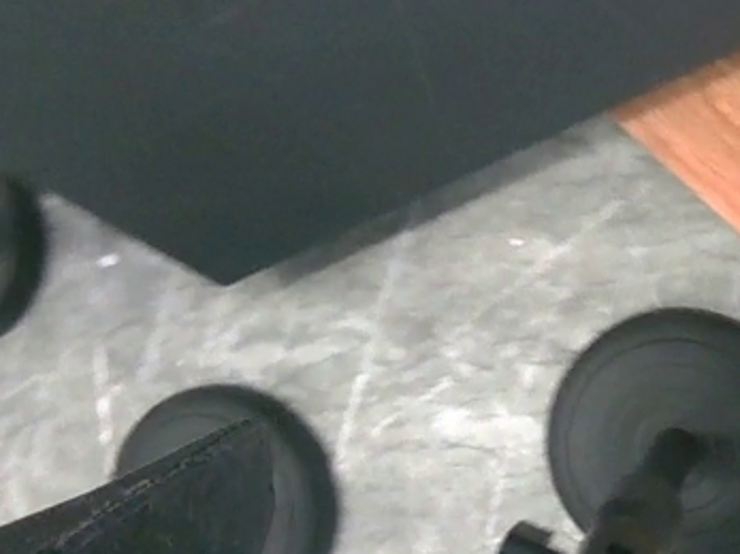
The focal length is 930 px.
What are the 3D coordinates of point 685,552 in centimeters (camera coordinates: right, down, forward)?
(12.5, 11.1, 35.1)

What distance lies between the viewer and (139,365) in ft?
1.545

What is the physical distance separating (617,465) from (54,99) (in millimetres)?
237

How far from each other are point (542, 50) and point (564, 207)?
3.42 inches

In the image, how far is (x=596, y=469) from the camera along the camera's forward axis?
0.366 meters

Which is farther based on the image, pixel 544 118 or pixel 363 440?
pixel 363 440

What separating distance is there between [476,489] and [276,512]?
89mm

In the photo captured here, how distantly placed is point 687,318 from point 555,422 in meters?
0.070

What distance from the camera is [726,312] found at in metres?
0.356

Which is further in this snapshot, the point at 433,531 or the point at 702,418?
the point at 433,531

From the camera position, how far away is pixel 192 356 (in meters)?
0.458

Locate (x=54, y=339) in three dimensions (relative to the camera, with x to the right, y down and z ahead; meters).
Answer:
(-0.149, 0.031, 0.490)

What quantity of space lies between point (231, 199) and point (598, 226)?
0.145m

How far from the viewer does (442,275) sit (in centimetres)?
40.7

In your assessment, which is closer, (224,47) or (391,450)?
(224,47)

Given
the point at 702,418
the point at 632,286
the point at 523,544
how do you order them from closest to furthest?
the point at 523,544 → the point at 702,418 → the point at 632,286

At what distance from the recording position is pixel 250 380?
1.463 ft

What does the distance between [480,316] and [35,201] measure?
22.9 cm

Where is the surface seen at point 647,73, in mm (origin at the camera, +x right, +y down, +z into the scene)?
(102, -76, 333)

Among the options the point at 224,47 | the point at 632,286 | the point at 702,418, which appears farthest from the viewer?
the point at 632,286

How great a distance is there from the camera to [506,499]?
15.59 inches

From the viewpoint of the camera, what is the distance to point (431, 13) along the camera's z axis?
0.296m

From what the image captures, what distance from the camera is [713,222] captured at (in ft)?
1.176
